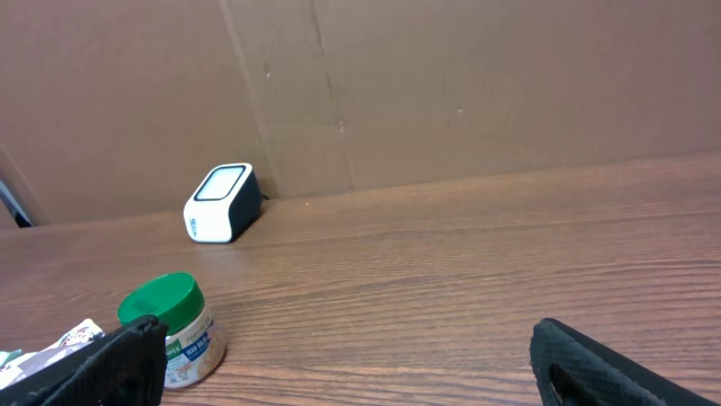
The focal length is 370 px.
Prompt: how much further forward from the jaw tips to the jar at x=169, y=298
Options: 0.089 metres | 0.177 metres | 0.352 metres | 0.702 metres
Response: 0.177 metres

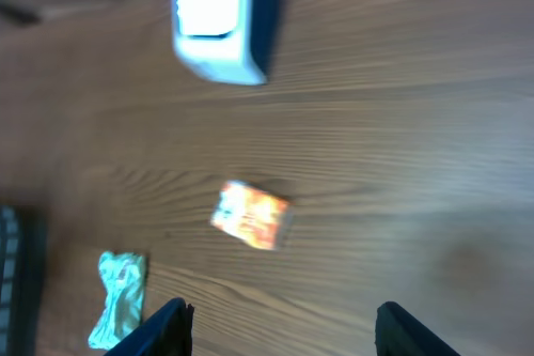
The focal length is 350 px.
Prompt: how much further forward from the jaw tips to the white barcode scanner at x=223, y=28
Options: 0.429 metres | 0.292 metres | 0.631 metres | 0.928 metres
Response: 0.292 metres

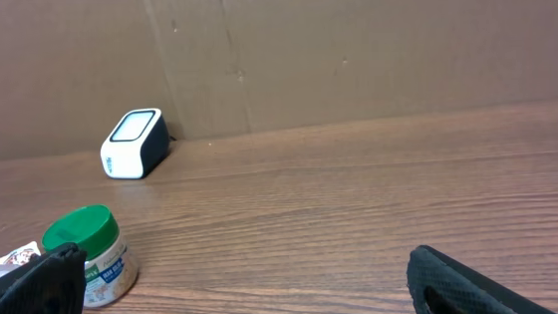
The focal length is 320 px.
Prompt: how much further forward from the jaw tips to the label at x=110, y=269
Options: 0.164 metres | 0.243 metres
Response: 0.164 metres

